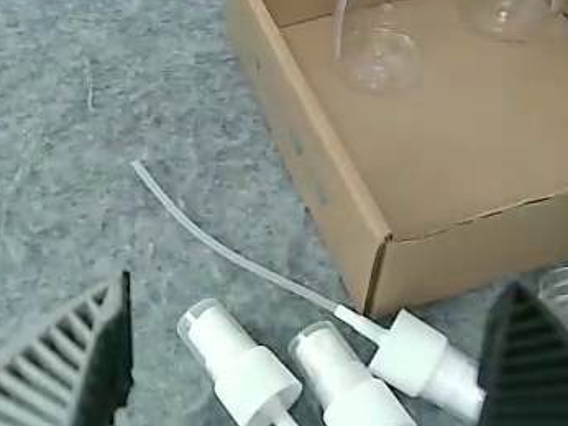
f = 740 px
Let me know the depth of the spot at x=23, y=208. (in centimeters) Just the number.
31.3

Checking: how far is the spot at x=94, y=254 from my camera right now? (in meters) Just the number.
0.299

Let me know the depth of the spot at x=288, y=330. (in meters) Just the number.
0.282

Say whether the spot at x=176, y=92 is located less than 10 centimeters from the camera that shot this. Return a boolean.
false

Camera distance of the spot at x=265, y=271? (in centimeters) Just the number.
29.5

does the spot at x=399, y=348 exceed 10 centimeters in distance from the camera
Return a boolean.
true

